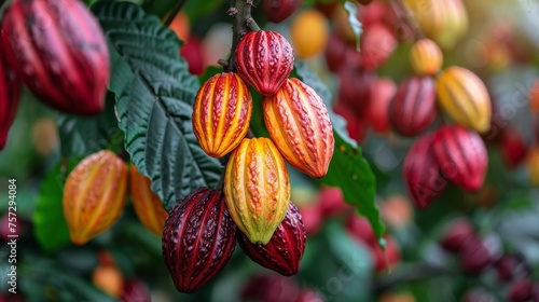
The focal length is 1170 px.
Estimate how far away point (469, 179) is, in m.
2.354
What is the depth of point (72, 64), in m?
1.483
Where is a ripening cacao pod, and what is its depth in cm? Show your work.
Pixel: (257, 189)
Opposite edges: (254, 138), (260, 242)
Apparent size = √((260 - 254)² + (242 - 138)²) = 104 px
Real size ≈ 14.8 cm
Distance = focal length × real size / apparent size = 1170 × 14.8 / 104 = 166.5 cm
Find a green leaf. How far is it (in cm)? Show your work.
Pixel: (346, 161)
Opposite edges: (305, 64), (383, 245)
Apparent size = √((383 - 305)² + (245 - 64)²) = 197 px
Real size ≈ 34.7 cm
Distance = focal length × real size / apparent size = 1170 × 34.7 / 197 = 206.1 cm
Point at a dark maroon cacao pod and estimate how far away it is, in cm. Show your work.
Pixel: (197, 238)
Opposite edges: (185, 291), (210, 189)
Apparent size = √((210 - 185)² + (291 - 189)²) = 105 px
Real size ≈ 15.6 cm
Distance = focal length × real size / apparent size = 1170 × 15.6 / 105 = 173.8 cm
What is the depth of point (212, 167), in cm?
195.1
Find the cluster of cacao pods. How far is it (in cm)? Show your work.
Pixel: (249, 166)
Opposite edges: (197, 289), (286, 41)
Apparent size = √((286 - 197)² + (289 - 41)²) = 263 px
Real size ≈ 38.4 cm
Distance = focal length × real size / apparent size = 1170 × 38.4 / 263 = 170.8 cm
